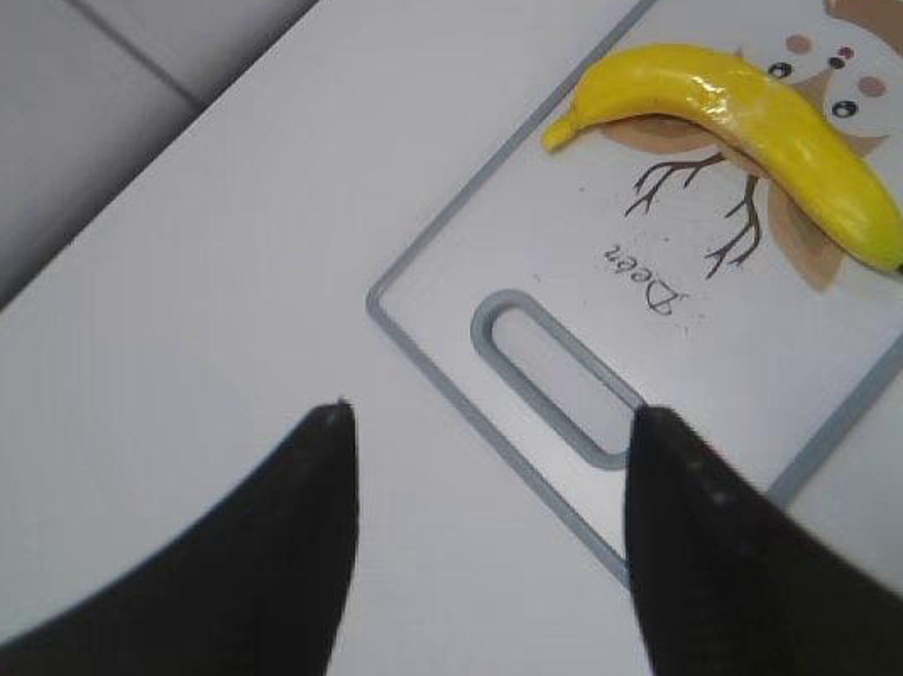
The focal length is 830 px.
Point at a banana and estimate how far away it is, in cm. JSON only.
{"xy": [712, 88], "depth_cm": 41.1}
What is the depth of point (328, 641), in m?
0.107
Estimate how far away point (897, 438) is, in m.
0.369
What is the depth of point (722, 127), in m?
0.410
